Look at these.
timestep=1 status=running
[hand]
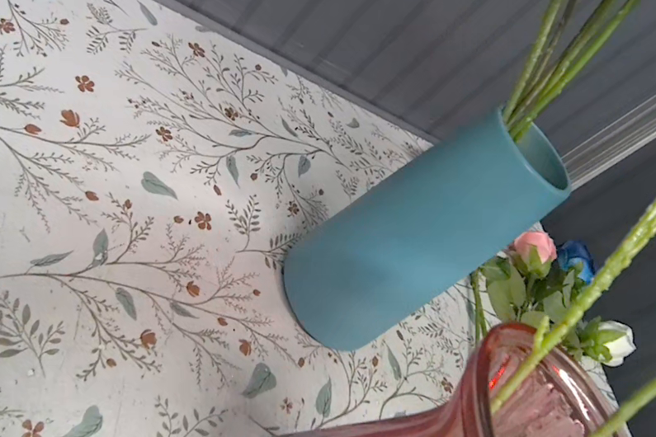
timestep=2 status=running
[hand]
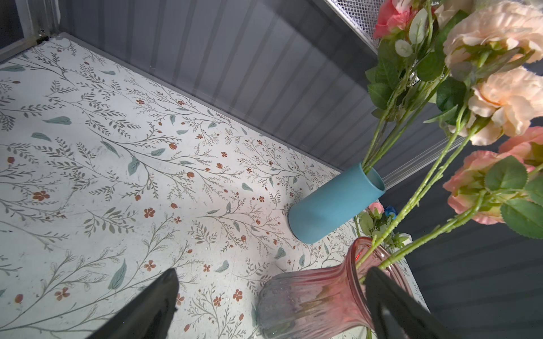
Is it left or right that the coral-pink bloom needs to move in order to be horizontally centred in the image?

left

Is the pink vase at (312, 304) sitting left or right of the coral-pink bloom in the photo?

left

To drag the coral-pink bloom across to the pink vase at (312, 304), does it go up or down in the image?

down

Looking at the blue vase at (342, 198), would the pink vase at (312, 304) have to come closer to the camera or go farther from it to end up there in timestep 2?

farther

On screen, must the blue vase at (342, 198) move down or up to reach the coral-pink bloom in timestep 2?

up

